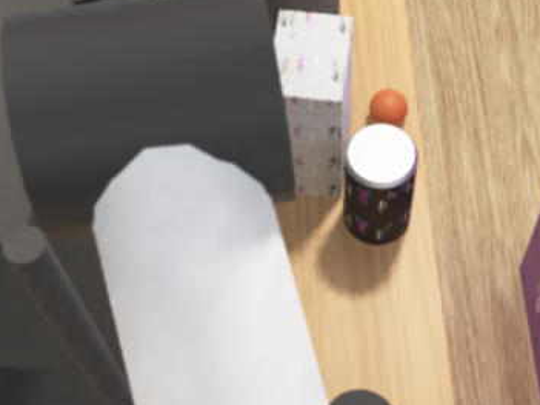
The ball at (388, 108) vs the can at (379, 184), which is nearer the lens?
The can
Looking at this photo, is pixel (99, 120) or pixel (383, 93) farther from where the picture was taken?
Pixel (383, 93)
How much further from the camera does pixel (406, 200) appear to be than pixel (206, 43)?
60.9 centimetres
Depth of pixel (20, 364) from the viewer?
61.2 centimetres
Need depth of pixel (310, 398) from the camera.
32.2 centimetres
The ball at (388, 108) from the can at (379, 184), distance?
15.9 centimetres
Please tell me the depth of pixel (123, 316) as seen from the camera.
33.1 centimetres
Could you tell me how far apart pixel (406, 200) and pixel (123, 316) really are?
63.3 centimetres
